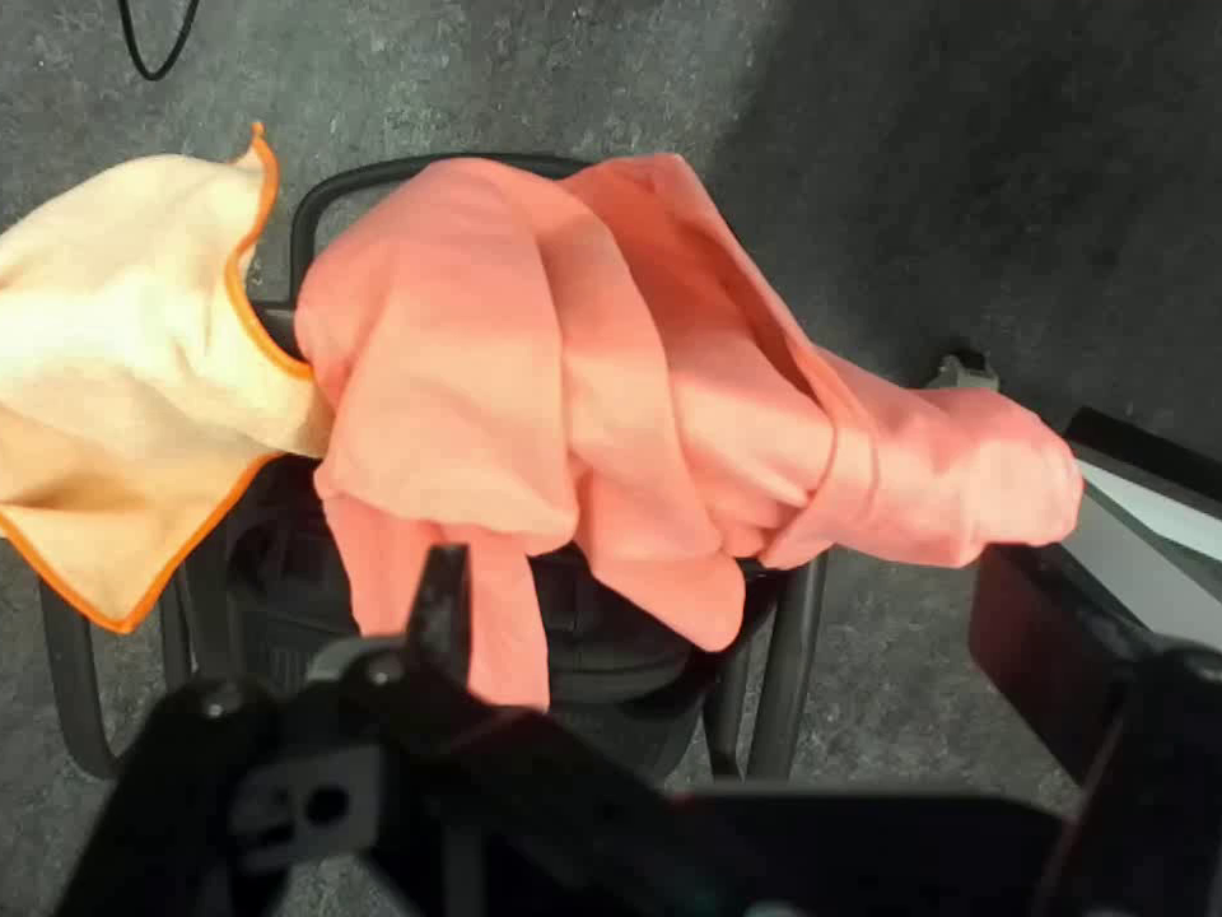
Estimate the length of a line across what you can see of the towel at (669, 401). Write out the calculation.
Actual size ≈ 26.3 cm
Edges: (594, 167), (740, 618)
Size in pixels = √((740 − 594)² + (618 − 167)²) = 474 px
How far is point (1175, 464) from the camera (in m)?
1.24
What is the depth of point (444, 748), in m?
0.09
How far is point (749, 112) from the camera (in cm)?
116.2
